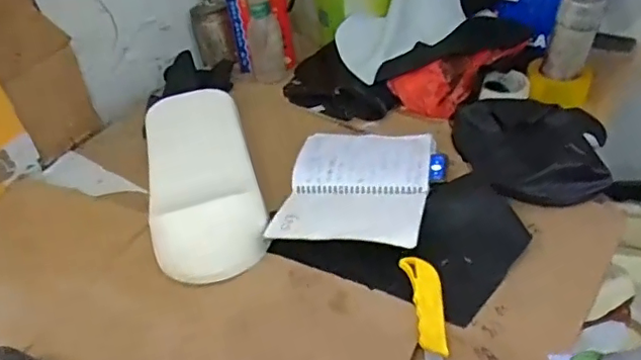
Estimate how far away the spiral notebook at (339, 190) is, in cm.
85.2
